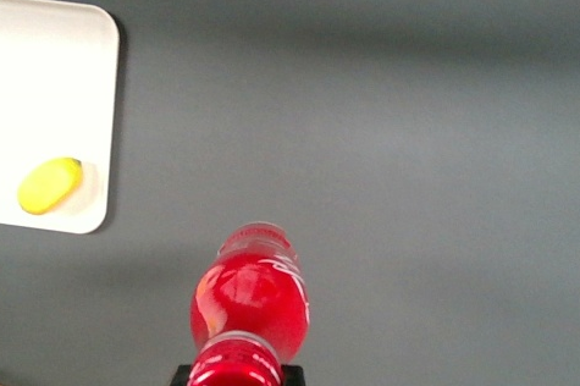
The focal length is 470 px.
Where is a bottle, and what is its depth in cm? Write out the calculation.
Position in the image: (249, 302)
Opposite edges: (191, 331), (303, 338)
Size in pixels = √((303 − 191)² + (338 − 331)²) = 112 px
Physical size ≈ 4.6 cm
Distance from the camera = focal length × physical size ÷ size in pixels = 470 × 4.6 ÷ 112 = 19.3 cm
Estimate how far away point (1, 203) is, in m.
0.58
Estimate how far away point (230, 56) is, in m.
0.55
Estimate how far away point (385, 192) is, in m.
0.57
